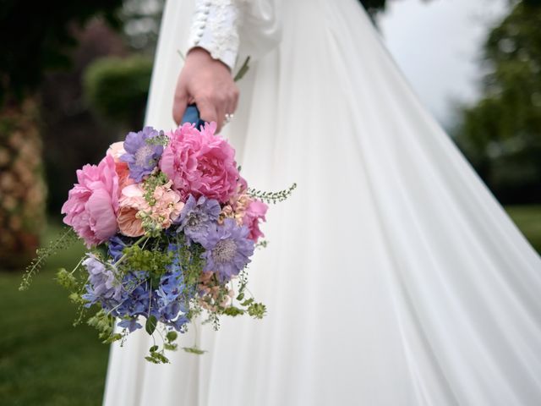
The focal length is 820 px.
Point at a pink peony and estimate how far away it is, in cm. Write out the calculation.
Location: (94, 202)
Opposite edges: (87, 246), (107, 154)
Size in pixels = √((107 − 87)² + (246 − 154)²) = 94 px
Real size ≈ 11.0 cm
Distance from the camera = focal length × real size / size in pixels = 820 × 11.0 / 94 = 96.0 cm
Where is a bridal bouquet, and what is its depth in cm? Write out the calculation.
Location: (165, 234)
Opposite edges: (119, 338), (213, 123)
Size in pixels = √((213 − 119)² + (338 − 123)²) = 235 px
Real size ≈ 27.5 cm
Distance from the camera = focal length × real size / size in pixels = 820 × 27.5 / 235 = 96.0 cm
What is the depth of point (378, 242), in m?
1.130
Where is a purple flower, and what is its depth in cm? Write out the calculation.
Location: (226, 249)
Opposite edges: (220, 278), (234, 221)
Size in pixels = √((234 − 220)² + (278 − 221)²) = 59 px
Real size ≈ 6.9 cm
Distance from the camera = focal length × real size / size in pixels = 820 × 6.9 / 59 = 95.9 cm
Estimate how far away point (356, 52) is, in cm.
125.7
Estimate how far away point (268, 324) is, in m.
1.127
